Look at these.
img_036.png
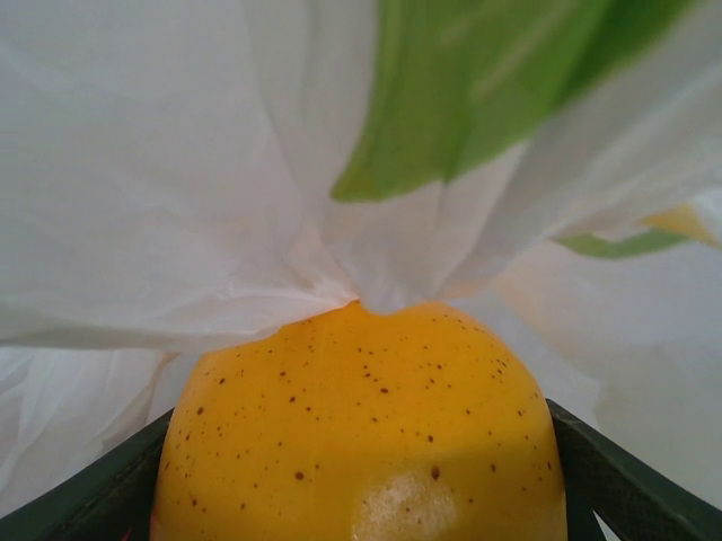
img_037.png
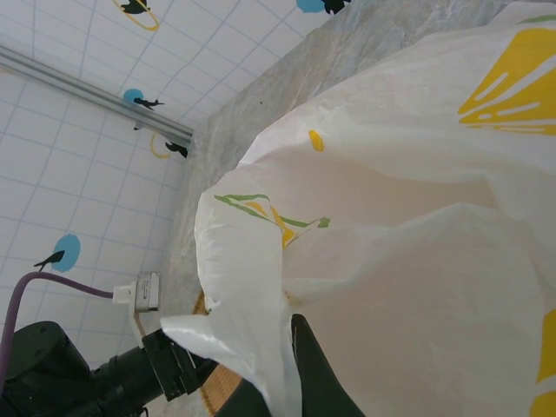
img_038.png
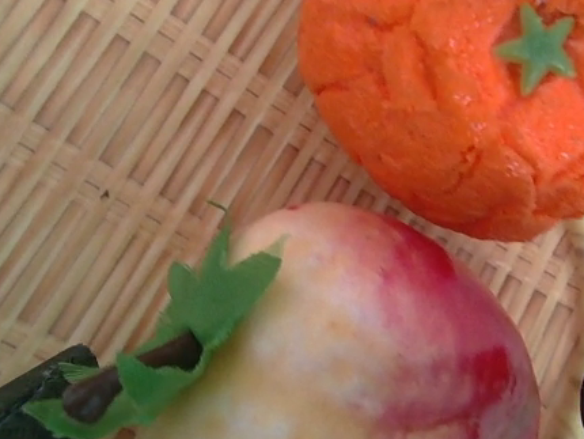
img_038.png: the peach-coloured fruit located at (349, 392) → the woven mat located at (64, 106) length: 7.5 cm
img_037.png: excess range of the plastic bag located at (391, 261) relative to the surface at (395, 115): 3.6 cm
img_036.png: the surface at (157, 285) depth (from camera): 8.1 cm
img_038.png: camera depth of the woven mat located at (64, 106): 10.3 cm
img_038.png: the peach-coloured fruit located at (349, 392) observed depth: 6.8 cm
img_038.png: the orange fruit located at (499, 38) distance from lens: 6.4 cm
